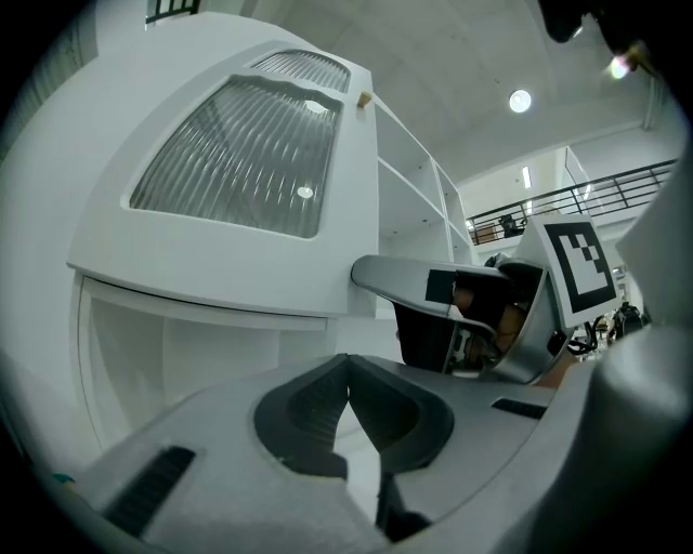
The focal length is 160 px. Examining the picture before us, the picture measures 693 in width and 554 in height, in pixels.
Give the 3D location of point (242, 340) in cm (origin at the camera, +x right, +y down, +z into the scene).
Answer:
(-22.7, 14.2, 30.6)

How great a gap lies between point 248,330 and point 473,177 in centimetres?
558.4

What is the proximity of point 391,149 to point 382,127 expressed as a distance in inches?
4.04

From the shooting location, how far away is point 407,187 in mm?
373

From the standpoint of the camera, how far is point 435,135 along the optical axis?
10.115 ft

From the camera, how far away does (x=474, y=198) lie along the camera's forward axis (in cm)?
358.5

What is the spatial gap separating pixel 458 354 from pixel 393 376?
83mm

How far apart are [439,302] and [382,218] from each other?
19.07 inches

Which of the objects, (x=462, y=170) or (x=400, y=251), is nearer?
(x=400, y=251)

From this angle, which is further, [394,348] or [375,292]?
[394,348]

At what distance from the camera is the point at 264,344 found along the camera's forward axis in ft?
1.090

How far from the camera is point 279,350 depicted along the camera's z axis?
1.101ft

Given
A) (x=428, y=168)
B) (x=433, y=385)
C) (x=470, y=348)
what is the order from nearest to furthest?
(x=433, y=385)
(x=470, y=348)
(x=428, y=168)

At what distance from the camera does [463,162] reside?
317.2 cm

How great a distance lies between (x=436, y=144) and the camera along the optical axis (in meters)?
3.313

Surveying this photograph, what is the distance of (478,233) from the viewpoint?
3.506m

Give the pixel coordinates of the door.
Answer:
(227, 162)

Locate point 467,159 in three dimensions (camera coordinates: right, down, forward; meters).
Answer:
(3.067, -2.959, 3.089)
